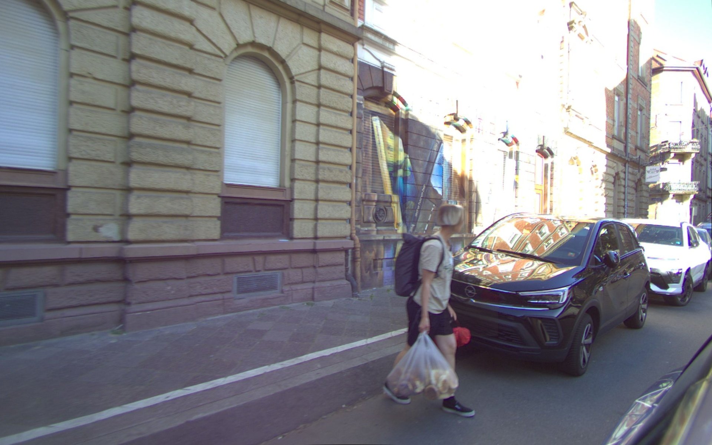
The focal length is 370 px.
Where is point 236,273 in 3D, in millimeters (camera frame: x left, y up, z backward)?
(1648, -764, -5280)

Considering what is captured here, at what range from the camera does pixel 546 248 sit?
13.8 feet

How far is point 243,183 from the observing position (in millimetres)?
5511

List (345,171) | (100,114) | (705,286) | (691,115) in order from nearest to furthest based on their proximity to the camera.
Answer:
(100,114) < (345,171) < (705,286) < (691,115)

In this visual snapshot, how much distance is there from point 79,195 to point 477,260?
4.56 metres

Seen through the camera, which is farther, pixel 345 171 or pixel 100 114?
pixel 345 171

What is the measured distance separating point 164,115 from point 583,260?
5.16m

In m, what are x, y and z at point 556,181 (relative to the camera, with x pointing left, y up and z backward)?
(-7.36, 1.28, -13.19)

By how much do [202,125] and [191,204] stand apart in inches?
41.0

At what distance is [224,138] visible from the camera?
547cm

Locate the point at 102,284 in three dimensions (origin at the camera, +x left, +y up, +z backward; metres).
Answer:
(2.95, -0.75, -4.36)

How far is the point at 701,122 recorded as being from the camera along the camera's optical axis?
114 feet

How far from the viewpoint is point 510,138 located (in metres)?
11.2

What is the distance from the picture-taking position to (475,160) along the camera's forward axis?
9.70 metres

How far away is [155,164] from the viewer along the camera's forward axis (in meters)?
4.57

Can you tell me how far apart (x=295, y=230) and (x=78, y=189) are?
2.85m

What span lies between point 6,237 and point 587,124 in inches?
668

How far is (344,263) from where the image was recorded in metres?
6.47

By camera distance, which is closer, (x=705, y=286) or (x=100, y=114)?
(x=100, y=114)

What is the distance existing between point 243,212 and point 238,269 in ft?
2.72

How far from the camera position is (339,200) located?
21.1ft

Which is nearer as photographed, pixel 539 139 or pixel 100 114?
pixel 100 114

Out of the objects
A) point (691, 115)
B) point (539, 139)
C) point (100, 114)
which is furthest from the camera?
point (691, 115)
